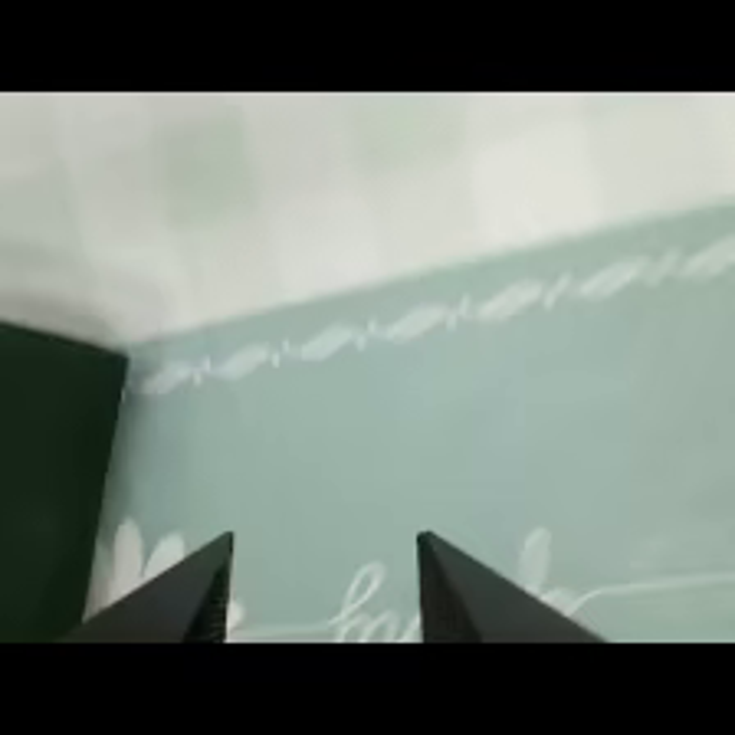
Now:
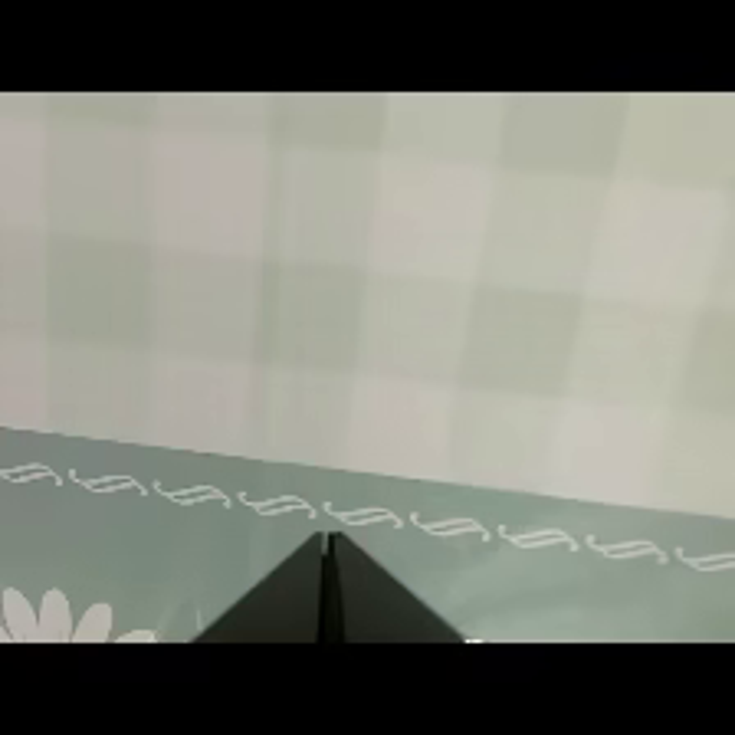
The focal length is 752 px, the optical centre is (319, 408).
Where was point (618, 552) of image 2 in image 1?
[644, 277]
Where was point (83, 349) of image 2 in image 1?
[58, 249]
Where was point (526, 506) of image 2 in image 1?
[516, 258]
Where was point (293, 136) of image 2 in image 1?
out of view
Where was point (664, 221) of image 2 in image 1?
out of view
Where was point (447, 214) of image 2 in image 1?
out of view
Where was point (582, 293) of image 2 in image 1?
out of view
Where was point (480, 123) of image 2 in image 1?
out of view
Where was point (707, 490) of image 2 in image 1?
out of view
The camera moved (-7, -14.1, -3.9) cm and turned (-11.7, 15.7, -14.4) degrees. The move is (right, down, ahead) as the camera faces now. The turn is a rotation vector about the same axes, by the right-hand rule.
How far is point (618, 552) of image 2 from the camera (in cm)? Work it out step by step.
In image 1: (644, 277)
Lens distortion: small
Without the rotation = (644, 277) rotated by (11.7, -15.7, 14.4) degrees = (470, 188)
Parallax in y = 188 - 552 = -364 px
Pixels from centre = 188 - 408 = -220 px
Depth = (focal length * move down - pixels from centre * move ahead) / parallax = (752 * (-14.1) - (-220) * (-3.9)) / (-364) = (-10603.2 - 858) / (-364) = -11461.2 / (-364) = 31.5 cm
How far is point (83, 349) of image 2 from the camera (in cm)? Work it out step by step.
In image 1: (58, 249)
Lens distortion: small
Without the rotation = (58, 249) rotated by (11.7, -15.7, 14.4) degrees = (-153, -65)
Parallax in y = -65 - 349 = -414 px
Pixels from centre = -65 - 408 = -473 px
Depth = (focal length * move down - pixels from centre * move ahead) / parallax = (752 * (-14.1) - (-473) * (-3.9)) / (-414) = (-10603.2 - 1844.7) / (-414) = -12447.9 / (-414) = 30.1 cm
